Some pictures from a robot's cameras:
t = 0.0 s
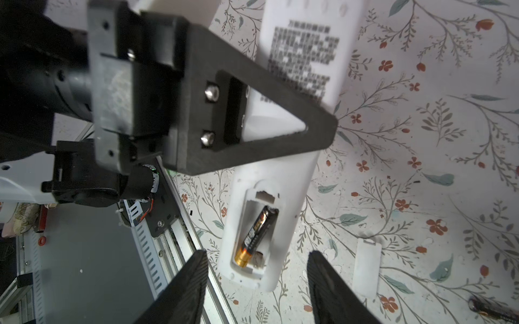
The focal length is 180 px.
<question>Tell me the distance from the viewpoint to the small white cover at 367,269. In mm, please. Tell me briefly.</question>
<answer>About 210 millimeters from the camera.</answer>
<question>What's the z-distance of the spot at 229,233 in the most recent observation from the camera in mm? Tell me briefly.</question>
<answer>Looks like 125 millimeters.</answer>
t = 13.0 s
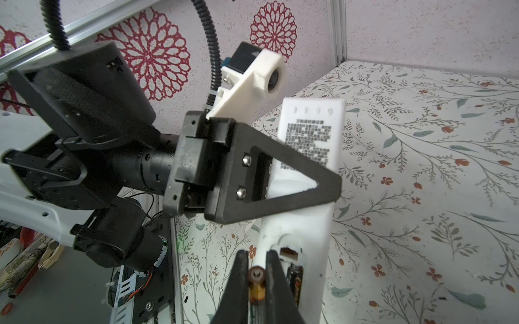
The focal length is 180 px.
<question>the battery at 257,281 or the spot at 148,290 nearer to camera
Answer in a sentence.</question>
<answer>Pretty sure it's the battery at 257,281.</answer>
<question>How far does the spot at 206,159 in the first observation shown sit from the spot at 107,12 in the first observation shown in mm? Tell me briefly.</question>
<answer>Around 63 millimeters.</answer>
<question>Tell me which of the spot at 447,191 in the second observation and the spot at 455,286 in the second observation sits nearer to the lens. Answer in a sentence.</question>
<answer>The spot at 455,286 in the second observation is in front.</answer>
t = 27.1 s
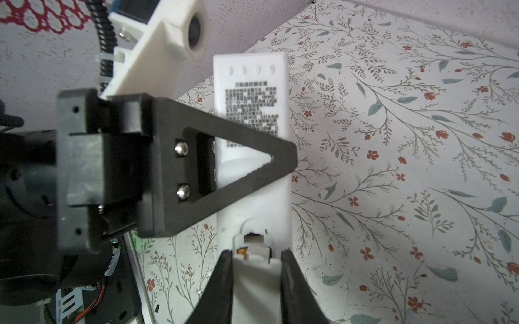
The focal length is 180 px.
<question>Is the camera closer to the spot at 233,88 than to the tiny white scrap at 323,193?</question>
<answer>yes</answer>
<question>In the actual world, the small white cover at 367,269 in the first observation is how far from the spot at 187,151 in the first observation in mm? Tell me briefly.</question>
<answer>approx 237 millimeters</answer>
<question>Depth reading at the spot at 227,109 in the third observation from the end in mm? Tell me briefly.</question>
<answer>Estimated at 108 millimeters.</answer>
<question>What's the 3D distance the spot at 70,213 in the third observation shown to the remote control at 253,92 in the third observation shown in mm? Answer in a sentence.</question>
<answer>They're about 96 millimeters apart.</answer>
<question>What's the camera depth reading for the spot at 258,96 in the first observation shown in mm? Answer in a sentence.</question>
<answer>The depth is 100 millimeters.</answer>
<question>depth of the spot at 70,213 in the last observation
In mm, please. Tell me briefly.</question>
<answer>Roughly 72 millimeters from the viewpoint.</answer>
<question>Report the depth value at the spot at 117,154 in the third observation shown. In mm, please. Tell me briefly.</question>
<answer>75 millimeters from the camera.</answer>
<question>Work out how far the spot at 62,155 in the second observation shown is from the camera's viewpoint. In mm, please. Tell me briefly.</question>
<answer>Around 169 millimeters.</answer>
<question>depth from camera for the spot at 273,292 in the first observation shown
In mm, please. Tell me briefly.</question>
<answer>248 millimeters or so.</answer>
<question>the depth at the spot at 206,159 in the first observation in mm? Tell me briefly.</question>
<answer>Estimated at 93 millimeters.</answer>
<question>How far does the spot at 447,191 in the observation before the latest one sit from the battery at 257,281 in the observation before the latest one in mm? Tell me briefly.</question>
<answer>Roughly 323 millimeters.</answer>
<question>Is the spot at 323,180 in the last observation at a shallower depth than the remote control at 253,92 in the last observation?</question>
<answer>no</answer>
